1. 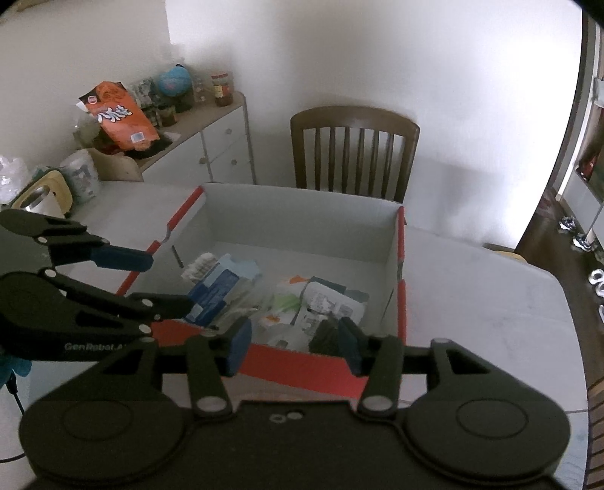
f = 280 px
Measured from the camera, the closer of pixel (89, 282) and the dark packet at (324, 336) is the dark packet at (324, 336).
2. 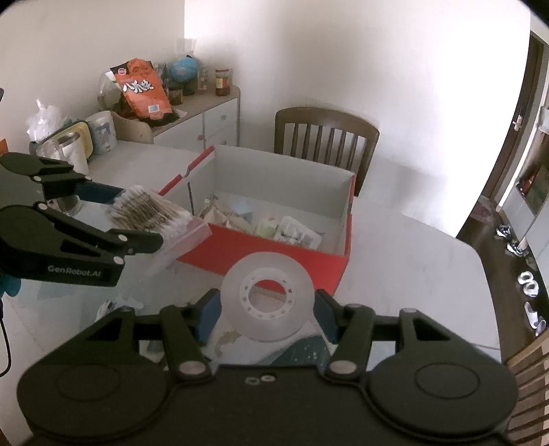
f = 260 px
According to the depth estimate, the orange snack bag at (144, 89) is 642mm from the camera.
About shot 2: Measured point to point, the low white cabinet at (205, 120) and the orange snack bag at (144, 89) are 344mm apart.
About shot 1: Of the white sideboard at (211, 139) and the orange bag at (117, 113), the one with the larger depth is the white sideboard.
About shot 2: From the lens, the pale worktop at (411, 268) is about 419mm away.
